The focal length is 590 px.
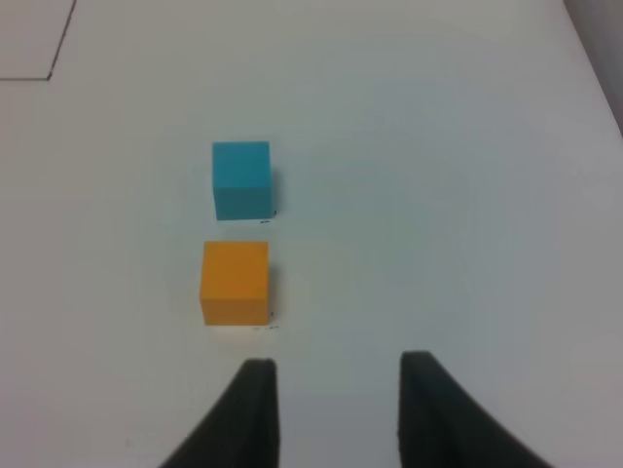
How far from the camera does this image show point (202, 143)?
478 millimetres

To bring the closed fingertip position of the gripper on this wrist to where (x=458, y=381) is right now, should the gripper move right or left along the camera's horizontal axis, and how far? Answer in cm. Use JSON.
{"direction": "right", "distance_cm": 8.9}

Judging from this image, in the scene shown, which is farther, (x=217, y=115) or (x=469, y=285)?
(x=217, y=115)

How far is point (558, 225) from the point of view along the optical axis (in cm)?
45.3

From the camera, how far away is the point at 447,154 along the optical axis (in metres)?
0.489

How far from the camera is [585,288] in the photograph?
1.387 ft

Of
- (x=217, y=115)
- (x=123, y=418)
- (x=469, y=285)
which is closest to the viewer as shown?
(x=123, y=418)

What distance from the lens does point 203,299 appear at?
14.04 inches

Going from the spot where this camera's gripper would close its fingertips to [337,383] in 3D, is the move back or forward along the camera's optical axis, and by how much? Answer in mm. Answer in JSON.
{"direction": "forward", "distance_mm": 251}

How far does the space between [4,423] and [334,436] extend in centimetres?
19.1

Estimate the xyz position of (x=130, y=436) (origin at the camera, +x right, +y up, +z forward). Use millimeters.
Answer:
(-106, -116, 346)

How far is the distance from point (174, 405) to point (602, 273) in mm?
309

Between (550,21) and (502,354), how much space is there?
378 mm

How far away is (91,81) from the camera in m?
0.510

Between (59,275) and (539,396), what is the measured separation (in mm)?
322

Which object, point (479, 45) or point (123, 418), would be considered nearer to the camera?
point (123, 418)

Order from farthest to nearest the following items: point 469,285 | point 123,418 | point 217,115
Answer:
point 217,115 → point 469,285 → point 123,418

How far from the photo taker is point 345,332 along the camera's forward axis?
39.1cm

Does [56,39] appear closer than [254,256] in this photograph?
No

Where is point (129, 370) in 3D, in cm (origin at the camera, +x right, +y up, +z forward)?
(-11.3, -8.4, 36.8)

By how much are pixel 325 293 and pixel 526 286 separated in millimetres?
142

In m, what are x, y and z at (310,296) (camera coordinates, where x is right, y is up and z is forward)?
(-0.003, -0.042, 0.405)

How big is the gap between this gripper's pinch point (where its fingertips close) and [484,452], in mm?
44

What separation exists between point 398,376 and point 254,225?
0.149m

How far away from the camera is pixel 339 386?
1.214 feet

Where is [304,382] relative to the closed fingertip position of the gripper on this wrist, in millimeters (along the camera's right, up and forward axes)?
(-8, -62, 250)

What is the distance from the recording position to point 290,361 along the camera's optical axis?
0.378m
